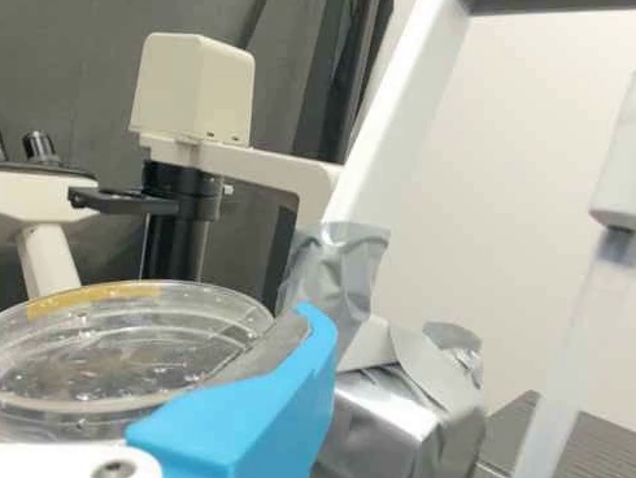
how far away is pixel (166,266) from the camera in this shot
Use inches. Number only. 15.9
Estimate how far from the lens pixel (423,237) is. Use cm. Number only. 108.4
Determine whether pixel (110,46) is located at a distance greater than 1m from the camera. No
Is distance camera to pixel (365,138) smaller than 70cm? Yes
